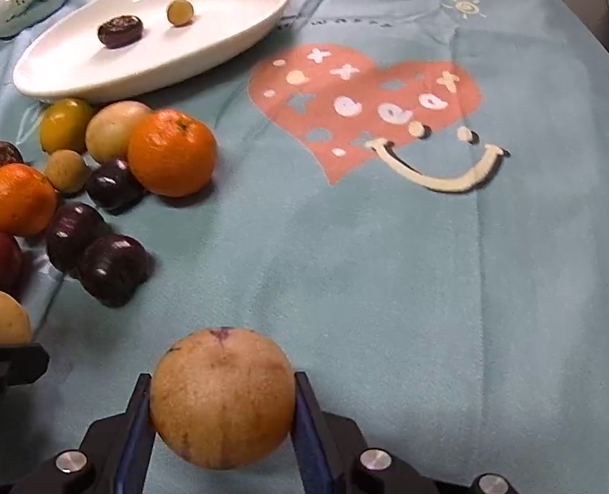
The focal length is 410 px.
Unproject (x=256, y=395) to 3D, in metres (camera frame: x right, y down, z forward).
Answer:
(-0.011, 0.036, 0.093)

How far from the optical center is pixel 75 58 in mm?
315

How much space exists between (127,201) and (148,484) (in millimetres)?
142

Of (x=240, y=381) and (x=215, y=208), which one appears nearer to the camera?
(x=240, y=381)

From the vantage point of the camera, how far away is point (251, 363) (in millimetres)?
97

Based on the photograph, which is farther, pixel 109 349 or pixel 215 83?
pixel 215 83

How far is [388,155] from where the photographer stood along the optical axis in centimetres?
21.3

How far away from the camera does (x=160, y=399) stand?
93mm

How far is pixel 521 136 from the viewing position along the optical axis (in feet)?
0.71

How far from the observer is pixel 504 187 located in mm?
194

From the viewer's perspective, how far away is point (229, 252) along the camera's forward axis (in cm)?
18.4

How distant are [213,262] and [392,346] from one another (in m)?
0.09

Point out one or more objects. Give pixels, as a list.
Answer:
- white oval plate (244,19)

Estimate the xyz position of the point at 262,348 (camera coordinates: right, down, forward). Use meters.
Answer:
(-0.011, 0.026, 0.103)

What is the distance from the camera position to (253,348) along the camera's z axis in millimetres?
102

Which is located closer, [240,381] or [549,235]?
[240,381]

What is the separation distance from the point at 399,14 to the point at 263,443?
0.35m

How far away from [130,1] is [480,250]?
423 mm
